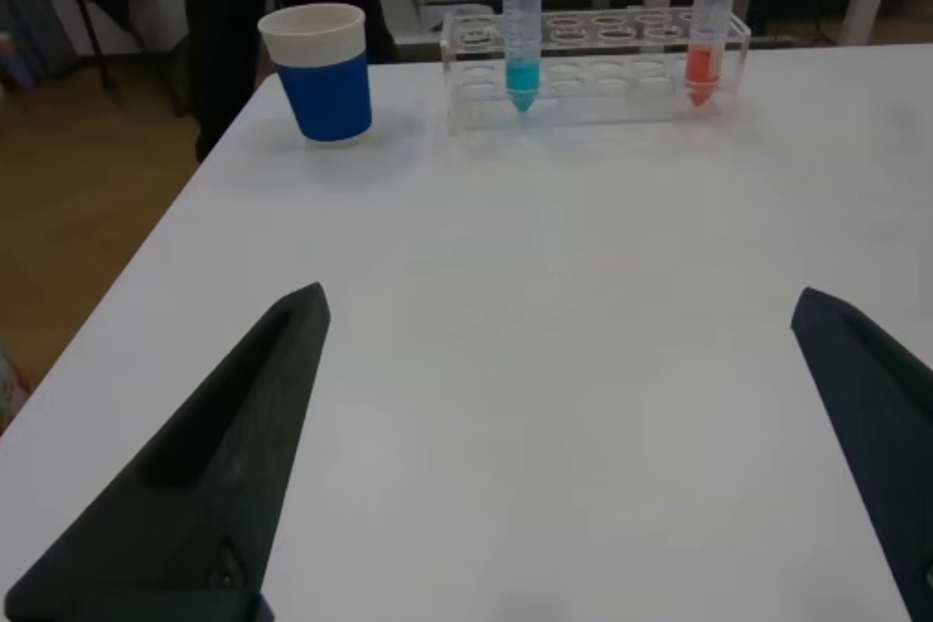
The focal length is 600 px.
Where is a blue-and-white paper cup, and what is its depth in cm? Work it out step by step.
Pixel: (326, 116)
Edges: (280, 77), (367, 70)
Size in pixels = sqrt((367 - 280)^2 + (77 - 70)^2) = 87 px
Real size: about 6.4 cm
Distance from the camera = focal length * real size / size in pixels = 600 * 6.4 / 87 = 44.1 cm
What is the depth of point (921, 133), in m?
0.479
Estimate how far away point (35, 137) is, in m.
2.171
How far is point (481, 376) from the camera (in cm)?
30.2
